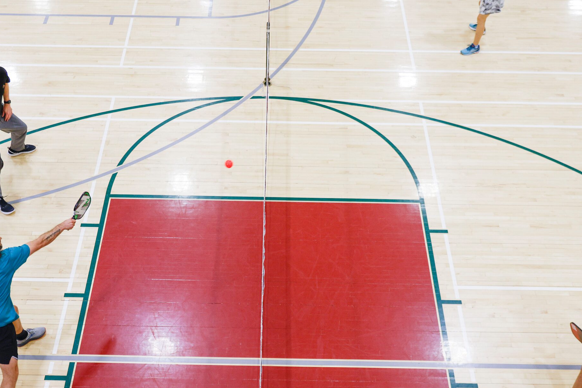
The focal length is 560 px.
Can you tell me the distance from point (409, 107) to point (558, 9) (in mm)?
3749

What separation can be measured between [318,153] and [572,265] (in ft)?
10.6

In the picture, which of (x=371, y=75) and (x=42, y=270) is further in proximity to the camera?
(x=371, y=75)

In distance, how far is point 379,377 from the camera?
5.42 m

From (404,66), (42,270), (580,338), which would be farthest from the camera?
(404,66)

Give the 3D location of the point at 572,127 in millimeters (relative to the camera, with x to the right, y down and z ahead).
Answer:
(3825, -903, 7875)

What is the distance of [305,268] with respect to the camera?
20.2 feet

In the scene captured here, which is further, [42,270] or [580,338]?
[42,270]

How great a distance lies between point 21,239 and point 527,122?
21.9 feet

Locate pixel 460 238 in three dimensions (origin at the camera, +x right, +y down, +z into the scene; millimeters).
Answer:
(1944, 520, 6565)

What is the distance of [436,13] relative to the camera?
948cm

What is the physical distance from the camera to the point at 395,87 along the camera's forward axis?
27.0 feet

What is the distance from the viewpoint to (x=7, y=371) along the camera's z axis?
4688mm

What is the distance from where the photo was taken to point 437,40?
355 inches

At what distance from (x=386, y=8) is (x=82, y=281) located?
21.6ft

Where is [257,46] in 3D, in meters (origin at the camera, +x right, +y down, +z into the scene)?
(-0.53, -2.26, 8.74)

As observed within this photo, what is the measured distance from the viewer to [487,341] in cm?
577

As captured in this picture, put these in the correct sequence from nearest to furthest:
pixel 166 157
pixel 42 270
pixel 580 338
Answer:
pixel 580 338 < pixel 42 270 < pixel 166 157

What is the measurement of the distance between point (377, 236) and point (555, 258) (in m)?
2.01

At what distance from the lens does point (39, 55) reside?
8.43m

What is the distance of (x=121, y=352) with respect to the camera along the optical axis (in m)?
5.47

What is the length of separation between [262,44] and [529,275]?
5092 millimetres

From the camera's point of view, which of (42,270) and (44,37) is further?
(44,37)
